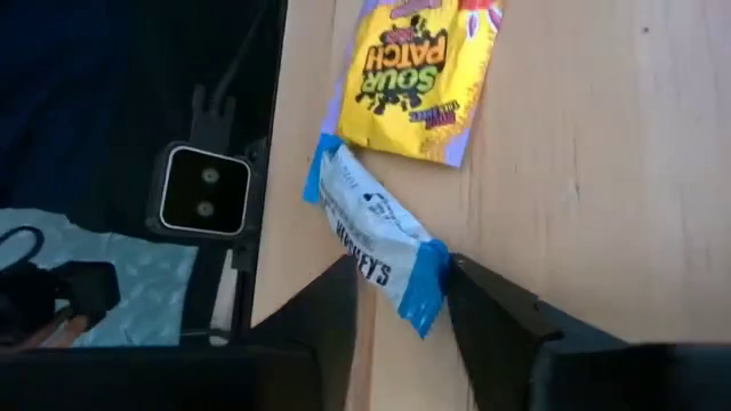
Input: What distance separates the point at (557,219) from the camera?
Output: 4.0 inches.
Input: Find the distance between the yellow packet at (417,74) and the camera.
Output: 5.4 inches.
Input: How far does the camera sit from the point at (608,392)?
Output: 1.7 inches.
Input: From where this photo was taken, how far away is the point at (713,299)?
Output: 3.1 inches.
Input: The yellow packet at (417,74) and the point at (557,219): distance?
Output: 2.8 inches.
